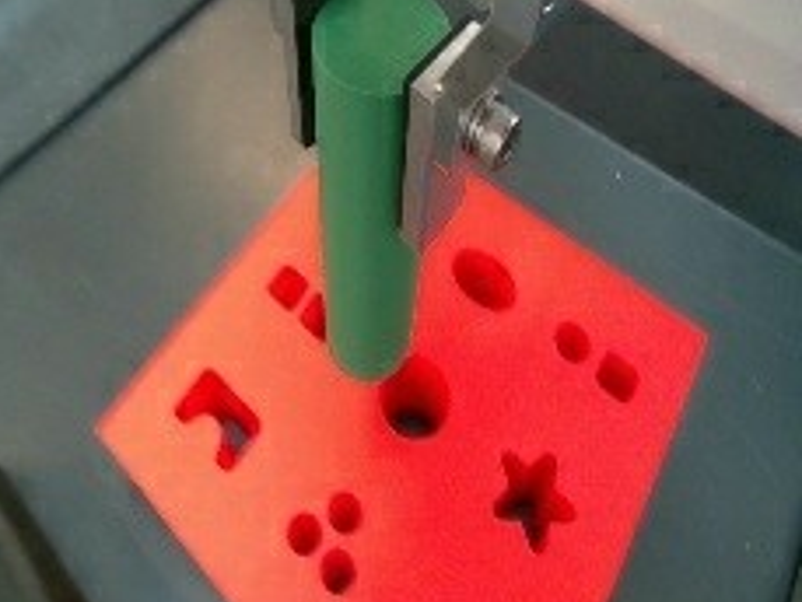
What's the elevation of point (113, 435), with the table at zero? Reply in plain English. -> Its height is 5.0 cm.
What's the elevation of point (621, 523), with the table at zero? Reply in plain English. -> Its height is 5.0 cm.
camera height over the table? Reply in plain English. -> It's 30.7 cm up.
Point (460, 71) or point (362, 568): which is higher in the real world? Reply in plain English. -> It's point (460, 71).
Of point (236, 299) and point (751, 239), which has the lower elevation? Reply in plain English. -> Point (751, 239) is lower.
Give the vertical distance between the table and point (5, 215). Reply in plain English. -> Its height is 0.0 cm.
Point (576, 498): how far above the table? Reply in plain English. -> Its height is 5.0 cm.
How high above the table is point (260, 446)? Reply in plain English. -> It's 5.0 cm up.
